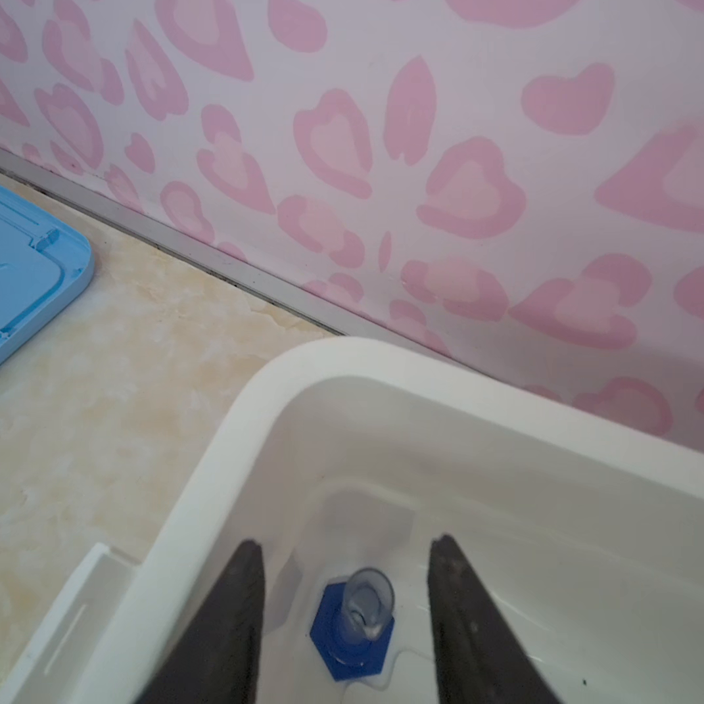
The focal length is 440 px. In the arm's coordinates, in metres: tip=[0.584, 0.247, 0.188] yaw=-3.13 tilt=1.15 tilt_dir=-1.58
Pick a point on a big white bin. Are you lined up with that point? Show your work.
Big white bin: at (234, 433)
Going straight down, the gripper lands at: (326, 635)
Error right in the image ≈ -0.027 m
Error up in the image ≈ 0.029 m
Image right, in the arm's axes = (cos(yaw), sin(yaw)) = (cos(-3.13), sin(-3.13)) = (-1.000, -0.012)
Image up, in the arm's axes = (-sin(yaw), cos(yaw)) = (0.012, -1.000)
Move = error right × image right + error up × image up = -0.027 × (-1.000, -0.012) + 0.029 × (0.012, -1.000) = (0.027, -0.029) m
New position = tip + move = (0.584, 0.247) + (0.027, -0.029) = (0.611, 0.218) m
Distance to move = √(0.027² + (-0.029)²) = 0.040 m
Lined up (within 0.02 m)? 0.040 ≥ 0.02, so no
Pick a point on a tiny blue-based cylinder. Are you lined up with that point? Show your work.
Tiny blue-based cylinder: at (357, 624)
Going straight down, the gripper lands at: (326, 635)
Error right in the image ≈ 0.016 m
Error up in the image ≈ 0.005 m
Image right, in the arm's axes = (cos(yaw), sin(yaw)) = (cos(-3.13), sin(-3.13)) = (-1.000, -0.012)
Image up, in the arm's axes = (-sin(yaw), cos(yaw)) = (0.012, -1.000)
Move = error right × image right + error up × image up = 0.016 × (-1.000, -0.012) + 0.005 × (0.012, -1.000) = (-0.016, -0.005) m
New position = tip + move = (0.584, 0.247) + (-0.016, -0.005) = (0.568, 0.242) m
Distance to move = √((-0.016)² + (-0.005)²) = 0.017 m
Lined up (within 0.02 m)? 0.017 < 0.02, so yes
